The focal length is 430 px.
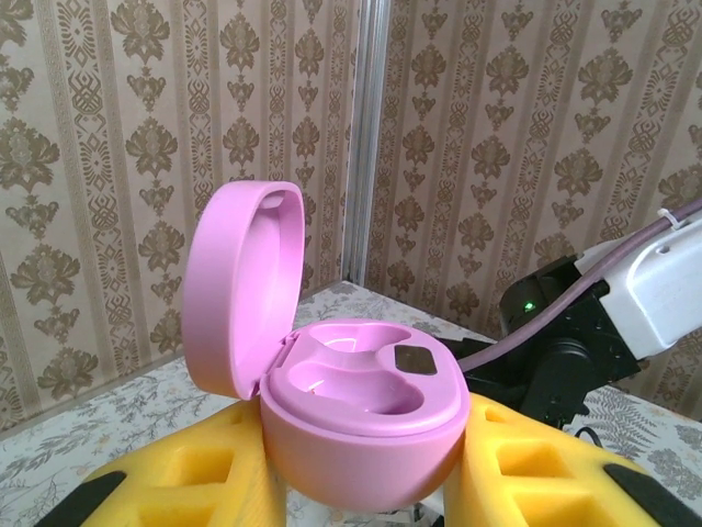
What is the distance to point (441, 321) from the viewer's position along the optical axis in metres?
0.785

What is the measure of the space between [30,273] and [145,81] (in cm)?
26.0

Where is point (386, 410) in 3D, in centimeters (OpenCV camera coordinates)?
(0.6, 2.7, 8.0)

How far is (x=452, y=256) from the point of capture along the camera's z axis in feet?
2.691

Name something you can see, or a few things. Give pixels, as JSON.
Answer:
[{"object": "open case", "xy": [362, 407]}]

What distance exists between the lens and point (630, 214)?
622mm

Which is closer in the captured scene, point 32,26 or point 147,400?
point 32,26

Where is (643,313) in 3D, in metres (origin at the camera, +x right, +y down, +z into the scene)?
(0.161, 0.028, 0.237)

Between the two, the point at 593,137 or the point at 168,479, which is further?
the point at 593,137

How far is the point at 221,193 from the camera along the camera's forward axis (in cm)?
7.0

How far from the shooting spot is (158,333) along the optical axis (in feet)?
2.068

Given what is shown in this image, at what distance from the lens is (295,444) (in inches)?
2.64

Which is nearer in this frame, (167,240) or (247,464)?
(247,464)

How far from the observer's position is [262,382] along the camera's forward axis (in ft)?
0.258

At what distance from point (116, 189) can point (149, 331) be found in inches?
8.30

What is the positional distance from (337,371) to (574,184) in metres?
0.683

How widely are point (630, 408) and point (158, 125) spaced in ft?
2.439

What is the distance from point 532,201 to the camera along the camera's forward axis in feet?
2.305
